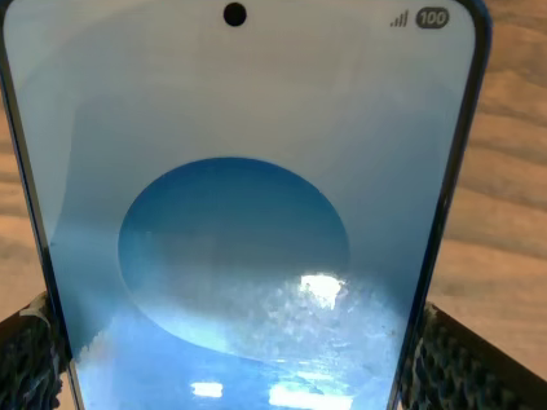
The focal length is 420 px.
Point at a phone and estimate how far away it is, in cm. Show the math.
Location: (241, 106)
Endpoints: (26, 192), (451, 192)
Size in the image = 451 - 26 = 425 px
Physical size ≈ 8.0 cm
Distance = focal length * physical size / size in the image = 420 * 8.0 / 425 = 7.9 cm
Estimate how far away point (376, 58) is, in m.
0.07
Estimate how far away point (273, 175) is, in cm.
7.7
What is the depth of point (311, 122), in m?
0.07
